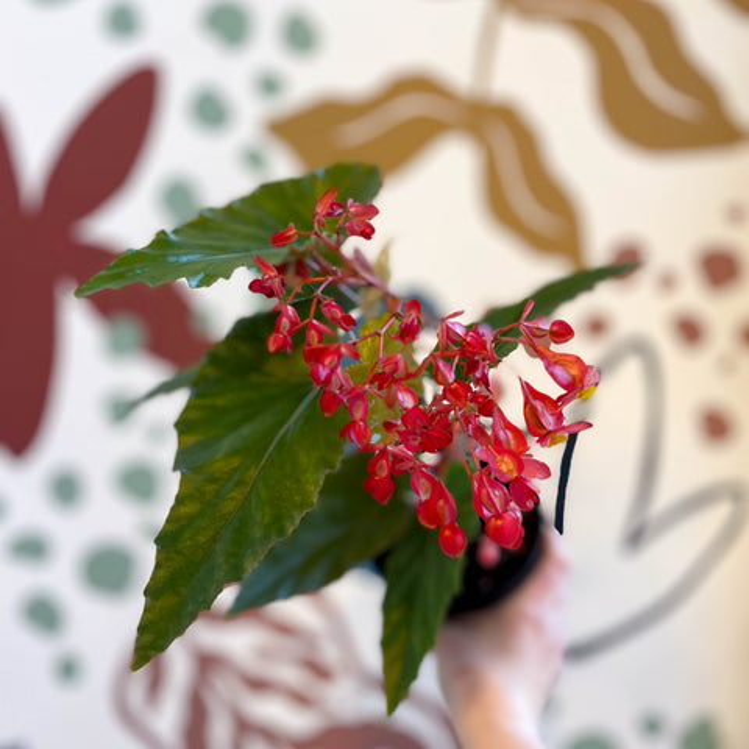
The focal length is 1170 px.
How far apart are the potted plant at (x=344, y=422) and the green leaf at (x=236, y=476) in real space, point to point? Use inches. 2.3
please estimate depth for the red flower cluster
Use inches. 21.7
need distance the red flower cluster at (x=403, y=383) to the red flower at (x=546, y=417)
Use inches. 3.2
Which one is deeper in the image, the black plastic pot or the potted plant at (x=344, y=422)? black plastic pot
